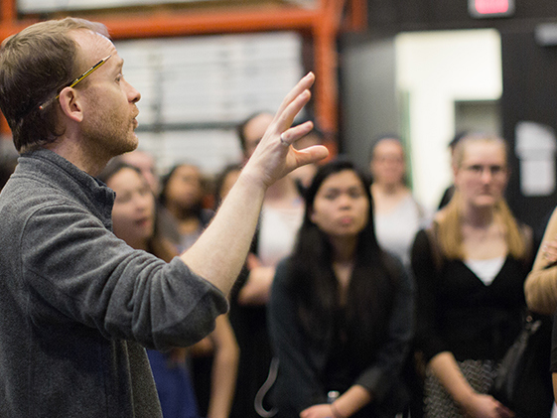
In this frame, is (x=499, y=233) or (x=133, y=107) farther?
(x=499, y=233)

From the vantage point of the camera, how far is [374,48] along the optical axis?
5708 millimetres

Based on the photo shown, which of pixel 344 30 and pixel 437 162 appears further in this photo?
pixel 437 162

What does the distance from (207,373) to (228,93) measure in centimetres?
252

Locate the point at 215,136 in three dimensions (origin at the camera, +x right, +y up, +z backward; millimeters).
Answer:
(-448, 518, -5547)

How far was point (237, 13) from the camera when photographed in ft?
18.0

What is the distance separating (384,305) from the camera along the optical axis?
9.86 feet

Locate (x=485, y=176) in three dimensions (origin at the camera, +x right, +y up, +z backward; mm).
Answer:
(866, 137, -3303)

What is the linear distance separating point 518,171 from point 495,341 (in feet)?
10.3

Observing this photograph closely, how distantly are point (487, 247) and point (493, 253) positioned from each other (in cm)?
4

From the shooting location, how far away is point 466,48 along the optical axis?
8.96m

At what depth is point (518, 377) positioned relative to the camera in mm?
2434

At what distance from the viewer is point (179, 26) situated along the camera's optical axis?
18.4ft

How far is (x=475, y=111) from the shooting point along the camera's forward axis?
957 cm

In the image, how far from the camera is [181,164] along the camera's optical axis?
4415 millimetres

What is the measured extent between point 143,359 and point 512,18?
652 centimetres

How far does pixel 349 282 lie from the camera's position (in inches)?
120

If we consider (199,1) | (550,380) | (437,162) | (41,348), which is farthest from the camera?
(437,162)

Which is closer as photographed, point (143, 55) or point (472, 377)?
point (472, 377)

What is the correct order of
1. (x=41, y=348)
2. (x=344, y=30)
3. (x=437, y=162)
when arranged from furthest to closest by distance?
1. (x=437, y=162)
2. (x=344, y=30)
3. (x=41, y=348)

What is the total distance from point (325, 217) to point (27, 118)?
1724mm

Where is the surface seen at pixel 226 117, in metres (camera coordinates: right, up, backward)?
(-0.37, 0.65, -5.51)

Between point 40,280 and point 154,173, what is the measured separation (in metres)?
3.17
